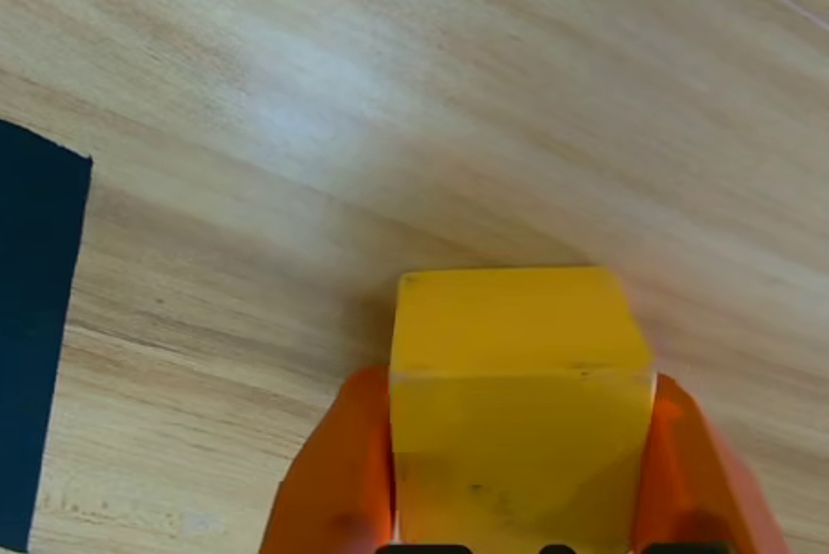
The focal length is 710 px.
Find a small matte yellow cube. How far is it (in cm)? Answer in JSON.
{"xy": [523, 367], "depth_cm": 11.0}
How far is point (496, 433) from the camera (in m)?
0.114
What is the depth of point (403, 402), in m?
0.111
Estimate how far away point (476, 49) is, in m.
0.118
